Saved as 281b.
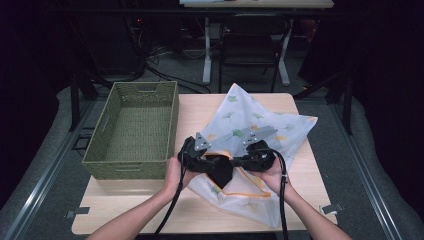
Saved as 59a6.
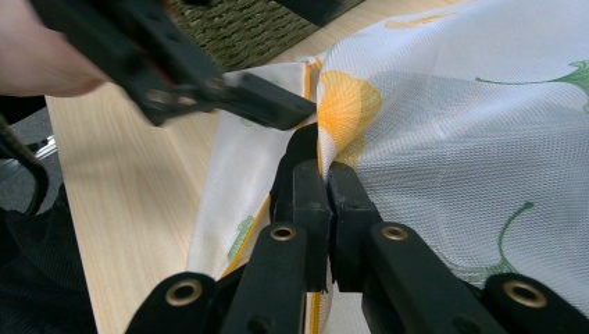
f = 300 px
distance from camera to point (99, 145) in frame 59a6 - 0.305m
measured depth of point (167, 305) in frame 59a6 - 0.055m
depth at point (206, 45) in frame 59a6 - 0.271m
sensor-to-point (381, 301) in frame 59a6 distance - 0.066m
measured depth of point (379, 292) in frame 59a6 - 0.067m
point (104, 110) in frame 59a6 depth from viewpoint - 0.332m
